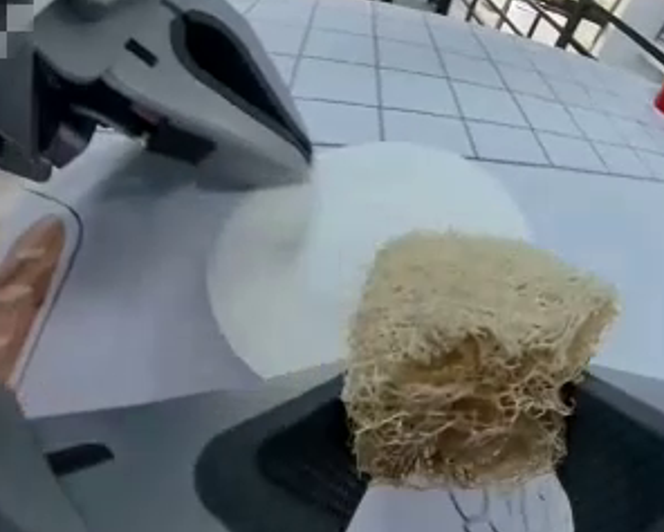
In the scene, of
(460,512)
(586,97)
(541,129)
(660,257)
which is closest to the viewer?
(460,512)

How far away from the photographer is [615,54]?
14.095 feet

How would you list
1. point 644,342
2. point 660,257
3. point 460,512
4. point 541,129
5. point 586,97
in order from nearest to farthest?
point 460,512 → point 644,342 → point 660,257 → point 541,129 → point 586,97

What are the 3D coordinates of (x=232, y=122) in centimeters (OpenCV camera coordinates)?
(-4.8, -6.2, 15.4)

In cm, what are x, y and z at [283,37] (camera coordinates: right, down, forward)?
(-6.3, -21.8, 30.8)

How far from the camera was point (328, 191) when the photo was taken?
0.190 metres

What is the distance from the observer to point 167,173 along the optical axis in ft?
0.666

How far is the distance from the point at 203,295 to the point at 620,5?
804.8 centimetres

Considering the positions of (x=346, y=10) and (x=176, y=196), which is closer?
(x=176, y=196)

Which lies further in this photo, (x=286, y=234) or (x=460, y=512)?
(x=286, y=234)

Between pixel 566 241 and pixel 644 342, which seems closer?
pixel 644 342

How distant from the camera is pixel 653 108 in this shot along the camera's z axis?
323 mm

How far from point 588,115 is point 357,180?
0.985 feet

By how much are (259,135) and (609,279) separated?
22.1 centimetres

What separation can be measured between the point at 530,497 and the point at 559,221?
6.69 inches

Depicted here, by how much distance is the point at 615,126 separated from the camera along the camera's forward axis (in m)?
0.272

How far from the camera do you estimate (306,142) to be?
187mm

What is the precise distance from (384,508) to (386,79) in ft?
0.980

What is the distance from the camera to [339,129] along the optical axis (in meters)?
0.232

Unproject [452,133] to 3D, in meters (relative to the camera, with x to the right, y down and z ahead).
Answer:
(0.087, -0.101, 0.237)

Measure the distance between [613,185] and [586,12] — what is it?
138.2 cm

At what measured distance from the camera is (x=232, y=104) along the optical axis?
0.155 meters

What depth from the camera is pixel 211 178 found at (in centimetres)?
20.0
